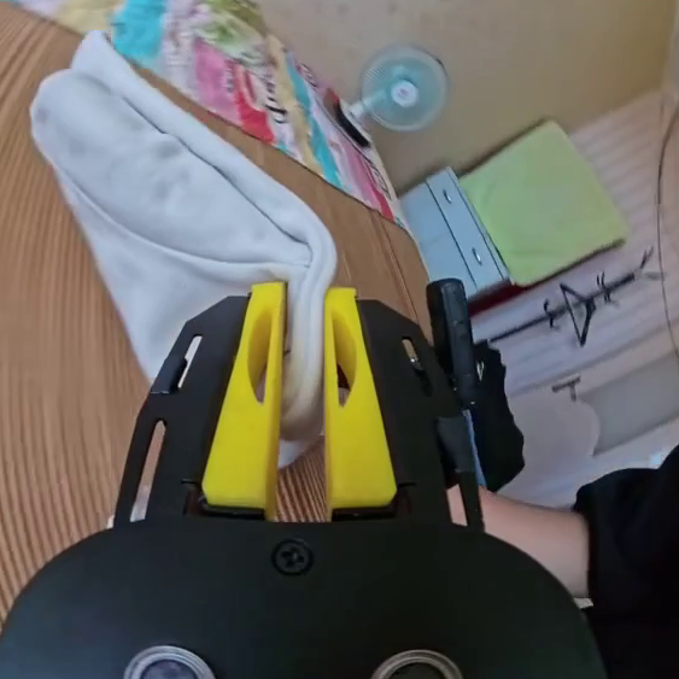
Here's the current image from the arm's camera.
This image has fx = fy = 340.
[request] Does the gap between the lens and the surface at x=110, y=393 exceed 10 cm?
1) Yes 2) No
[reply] 1
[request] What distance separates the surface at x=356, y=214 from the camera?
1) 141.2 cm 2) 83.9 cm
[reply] 2
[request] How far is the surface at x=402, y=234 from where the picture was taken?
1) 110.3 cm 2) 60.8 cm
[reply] 1
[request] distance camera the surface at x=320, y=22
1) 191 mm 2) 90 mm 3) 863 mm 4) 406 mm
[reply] 3
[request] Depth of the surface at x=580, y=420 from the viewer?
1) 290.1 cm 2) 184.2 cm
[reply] 2
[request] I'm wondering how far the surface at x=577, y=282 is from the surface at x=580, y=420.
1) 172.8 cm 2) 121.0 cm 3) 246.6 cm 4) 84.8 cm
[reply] 4
